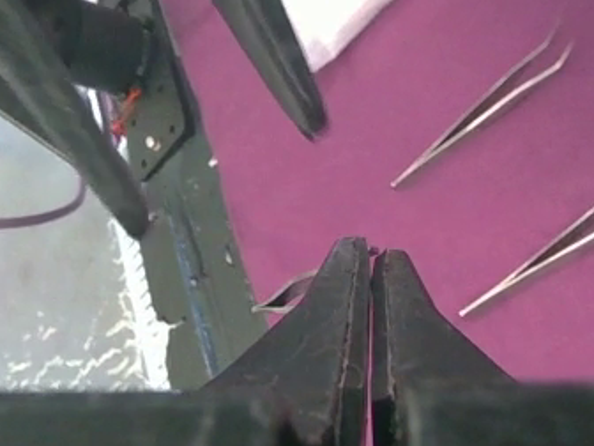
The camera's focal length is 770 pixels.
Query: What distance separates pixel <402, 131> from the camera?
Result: about 394 millimetres
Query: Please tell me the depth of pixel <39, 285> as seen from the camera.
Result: about 696 millimetres
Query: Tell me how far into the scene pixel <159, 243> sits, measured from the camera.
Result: about 555 millimetres
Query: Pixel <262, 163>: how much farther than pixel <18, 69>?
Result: about 332 millimetres
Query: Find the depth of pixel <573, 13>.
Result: about 322 millimetres
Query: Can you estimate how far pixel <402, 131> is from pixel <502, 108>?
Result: about 63 millimetres
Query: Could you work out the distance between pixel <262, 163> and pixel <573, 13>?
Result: about 220 millimetres
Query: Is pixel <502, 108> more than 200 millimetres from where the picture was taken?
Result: yep
